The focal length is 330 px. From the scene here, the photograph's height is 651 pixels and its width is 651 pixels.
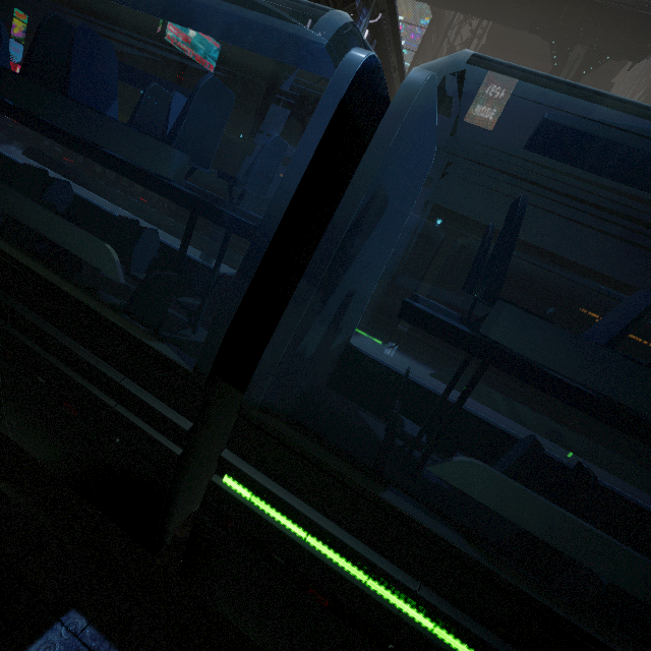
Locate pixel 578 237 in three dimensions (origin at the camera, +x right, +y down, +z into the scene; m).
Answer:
(16.83, -5.86, 21.67)

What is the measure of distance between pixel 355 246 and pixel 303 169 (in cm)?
67

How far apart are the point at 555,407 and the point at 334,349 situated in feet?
21.9

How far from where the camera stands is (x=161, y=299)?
11.7ft

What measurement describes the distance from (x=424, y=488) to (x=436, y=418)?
1096mm

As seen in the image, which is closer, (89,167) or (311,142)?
(311,142)

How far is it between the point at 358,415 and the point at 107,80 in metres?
4.84

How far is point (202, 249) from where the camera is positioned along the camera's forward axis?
5180mm

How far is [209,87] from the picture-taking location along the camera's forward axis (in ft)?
9.13

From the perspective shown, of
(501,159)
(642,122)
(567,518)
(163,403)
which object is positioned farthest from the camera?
(642,122)

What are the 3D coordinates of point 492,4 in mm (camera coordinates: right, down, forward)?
(12506, -23986, 24328)

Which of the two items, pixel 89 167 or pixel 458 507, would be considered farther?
pixel 89 167

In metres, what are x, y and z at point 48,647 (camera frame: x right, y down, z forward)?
(-2.06, 2.40, 2.42)

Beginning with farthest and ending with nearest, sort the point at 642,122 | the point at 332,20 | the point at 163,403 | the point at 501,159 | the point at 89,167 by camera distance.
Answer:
the point at 642,122
the point at 501,159
the point at 89,167
the point at 332,20
the point at 163,403

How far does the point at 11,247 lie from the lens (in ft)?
9.92

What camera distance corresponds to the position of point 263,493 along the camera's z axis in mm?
2406

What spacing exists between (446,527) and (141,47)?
40.8 m

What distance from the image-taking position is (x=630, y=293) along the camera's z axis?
70.1ft

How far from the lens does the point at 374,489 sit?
2.14 metres

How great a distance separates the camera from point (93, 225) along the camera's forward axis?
5977 mm

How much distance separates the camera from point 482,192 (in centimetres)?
2300

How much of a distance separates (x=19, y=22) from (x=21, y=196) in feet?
164

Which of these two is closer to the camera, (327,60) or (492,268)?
(492,268)
